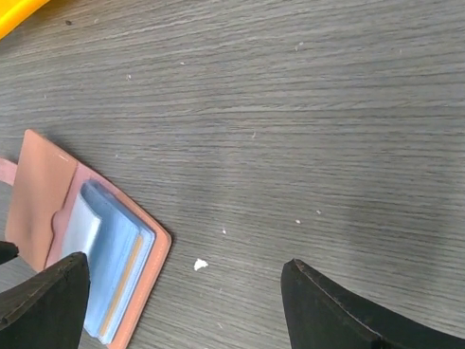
Along the line the hand is pointing, how far ahead of the fingertips does the card holder seen at (46, 177) lie? Reply in plain English. About 14.6 centimetres, forward only.
Which way is the card holder seen at (46, 177), left or right of the gripper jaws? Reply in plain English. My answer: left.
